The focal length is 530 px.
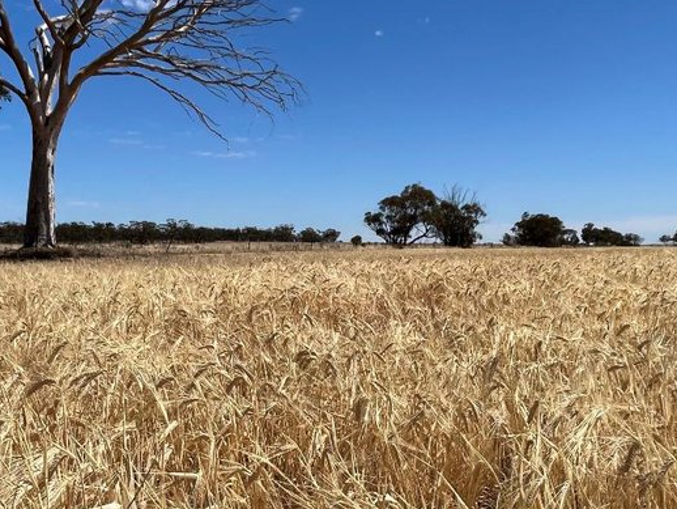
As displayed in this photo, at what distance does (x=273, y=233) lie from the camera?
58.7m

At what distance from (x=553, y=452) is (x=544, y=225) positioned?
6937cm

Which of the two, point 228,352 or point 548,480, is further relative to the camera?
point 228,352

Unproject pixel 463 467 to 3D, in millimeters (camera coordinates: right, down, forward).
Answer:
(371, 635, 1558)

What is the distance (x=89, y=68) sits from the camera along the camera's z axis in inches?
663

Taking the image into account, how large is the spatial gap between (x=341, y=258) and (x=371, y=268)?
5.45m

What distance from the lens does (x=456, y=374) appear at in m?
2.01

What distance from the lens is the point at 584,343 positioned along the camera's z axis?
2501mm

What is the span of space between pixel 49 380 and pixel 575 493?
53.4 inches

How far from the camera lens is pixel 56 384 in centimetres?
191

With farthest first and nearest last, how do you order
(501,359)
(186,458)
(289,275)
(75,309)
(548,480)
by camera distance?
(289,275) > (75,309) > (501,359) > (186,458) > (548,480)

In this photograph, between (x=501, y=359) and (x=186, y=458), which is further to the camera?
(x=501, y=359)

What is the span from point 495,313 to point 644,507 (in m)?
2.70

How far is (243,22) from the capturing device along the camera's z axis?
17.6 metres

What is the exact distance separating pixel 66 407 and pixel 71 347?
105 centimetres

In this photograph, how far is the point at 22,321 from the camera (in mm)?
3142

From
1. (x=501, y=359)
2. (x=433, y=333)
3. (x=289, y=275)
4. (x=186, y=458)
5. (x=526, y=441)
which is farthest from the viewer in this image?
(x=289, y=275)

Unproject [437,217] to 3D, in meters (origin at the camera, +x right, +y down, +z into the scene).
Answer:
(11.47, -4.09, 62.28)

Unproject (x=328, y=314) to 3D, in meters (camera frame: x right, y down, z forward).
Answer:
(-0.08, 0.50, 4.29)

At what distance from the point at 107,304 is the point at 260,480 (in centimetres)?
311

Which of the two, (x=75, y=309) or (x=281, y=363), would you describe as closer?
(x=281, y=363)

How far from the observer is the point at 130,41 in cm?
1720

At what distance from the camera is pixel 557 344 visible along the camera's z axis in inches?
102
